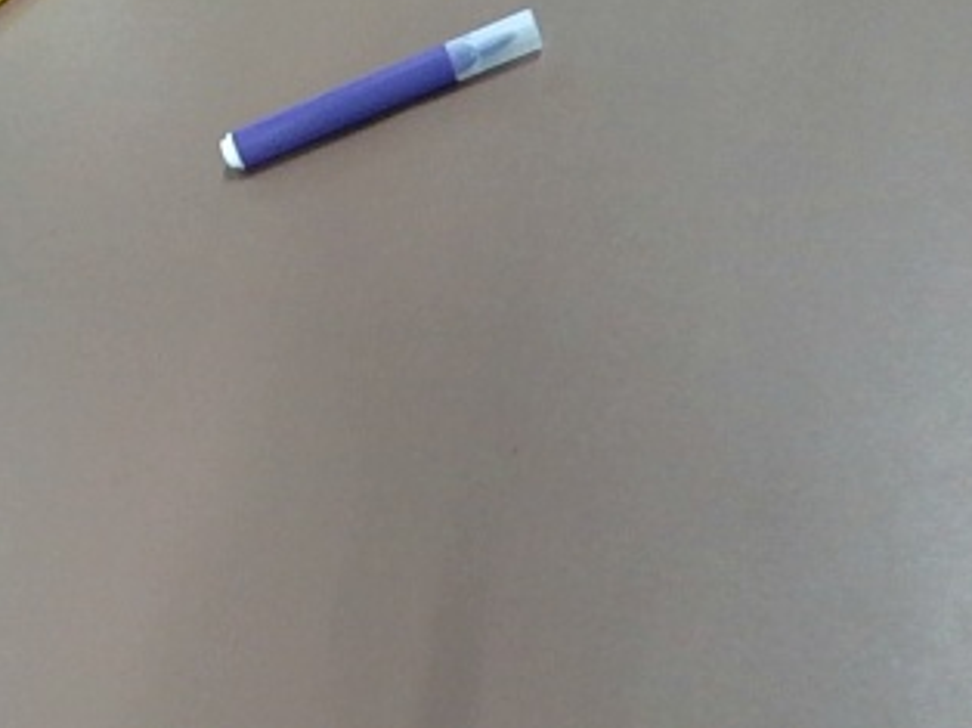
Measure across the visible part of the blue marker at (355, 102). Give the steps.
Real size: about 13.1 cm
Edges: (223, 157), (538, 27)
Apparent size = sqrt((538 - 223)^2 + (157 - 27)^2) = 341 px
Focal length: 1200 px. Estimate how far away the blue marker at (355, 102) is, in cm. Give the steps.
Depth = focal length * real size / apparent size = 1200 * 13.1 / 341 = 46.1 cm
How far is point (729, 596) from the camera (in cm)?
32.8
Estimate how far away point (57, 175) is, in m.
0.517
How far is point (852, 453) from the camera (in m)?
0.336
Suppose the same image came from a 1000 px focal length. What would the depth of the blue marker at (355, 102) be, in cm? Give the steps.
Depth = focal length * real size / apparent size = 1000 * 13.1 / 341 = 38.4 cm
